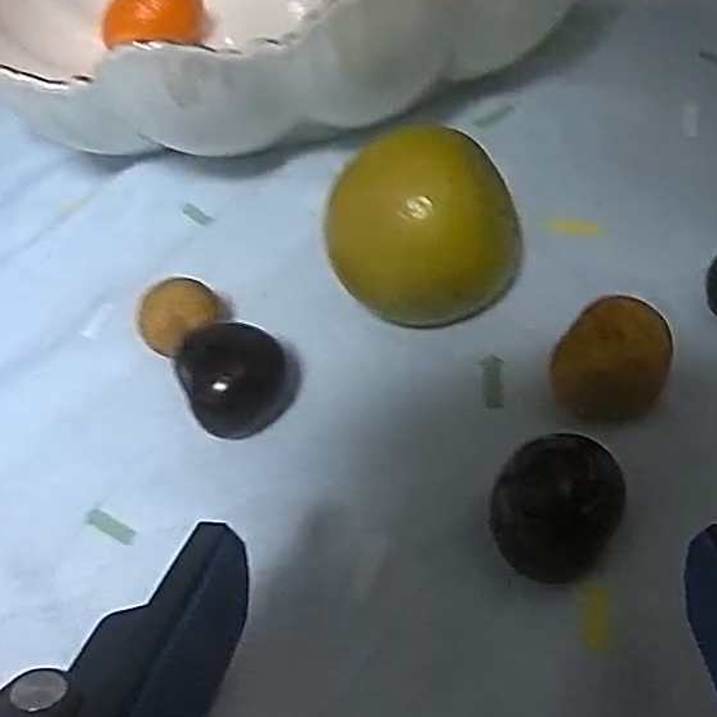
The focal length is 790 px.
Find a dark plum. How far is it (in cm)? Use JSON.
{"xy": [557, 503], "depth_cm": 14.2}
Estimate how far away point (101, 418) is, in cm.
19.3
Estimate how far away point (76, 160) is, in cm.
28.1
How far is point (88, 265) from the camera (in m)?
0.235
